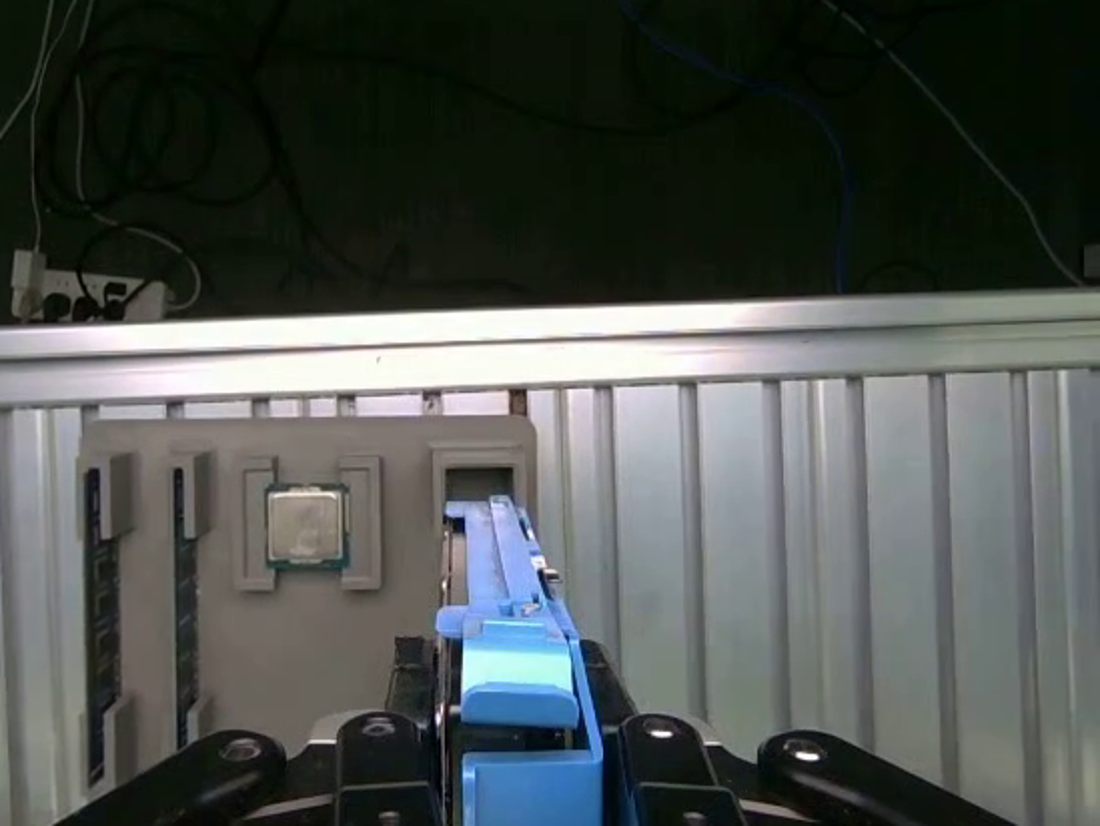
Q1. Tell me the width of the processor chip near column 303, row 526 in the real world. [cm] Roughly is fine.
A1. 4 cm

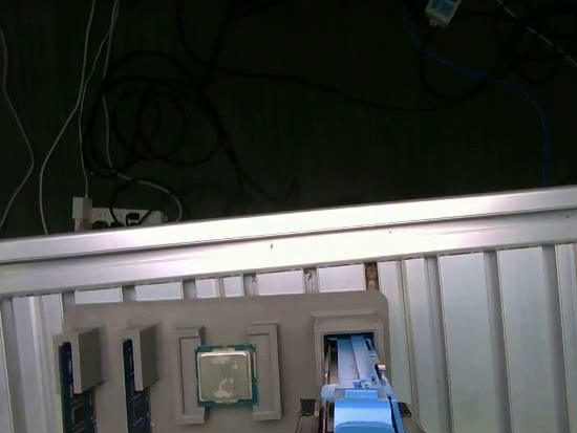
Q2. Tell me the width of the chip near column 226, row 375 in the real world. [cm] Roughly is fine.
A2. 4 cm

